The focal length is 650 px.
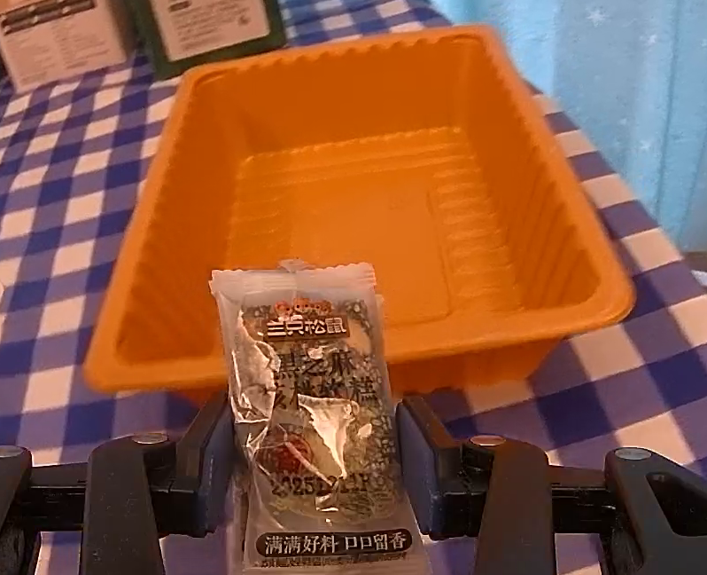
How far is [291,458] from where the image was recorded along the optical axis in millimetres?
130

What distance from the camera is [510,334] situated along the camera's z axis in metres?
0.234

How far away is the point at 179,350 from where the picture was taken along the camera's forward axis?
30.6cm

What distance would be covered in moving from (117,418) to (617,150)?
886mm

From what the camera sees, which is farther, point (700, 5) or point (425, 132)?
point (700, 5)

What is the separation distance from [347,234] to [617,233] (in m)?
0.156

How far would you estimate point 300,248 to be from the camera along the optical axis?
1.263 feet

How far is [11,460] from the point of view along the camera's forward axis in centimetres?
8.4

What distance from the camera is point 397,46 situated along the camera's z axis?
0.422 metres

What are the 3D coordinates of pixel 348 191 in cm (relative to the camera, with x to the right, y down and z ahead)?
(-0.3, -6.0, 41.7)

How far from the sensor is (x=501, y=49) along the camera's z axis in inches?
15.51

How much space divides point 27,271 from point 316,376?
13.39 inches

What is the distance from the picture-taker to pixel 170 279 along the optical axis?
318 millimetres

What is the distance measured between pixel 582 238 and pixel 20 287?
13.28 inches

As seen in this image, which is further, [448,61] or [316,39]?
[316,39]

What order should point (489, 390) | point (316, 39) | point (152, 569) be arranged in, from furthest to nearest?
point (316, 39) > point (489, 390) > point (152, 569)

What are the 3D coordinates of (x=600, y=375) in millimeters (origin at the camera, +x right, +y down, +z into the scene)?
(113, 41, 290)

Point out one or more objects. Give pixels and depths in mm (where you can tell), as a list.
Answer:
- clear black-sesame snack packet (308, 393)
- orange tray (549, 161): 304 mm
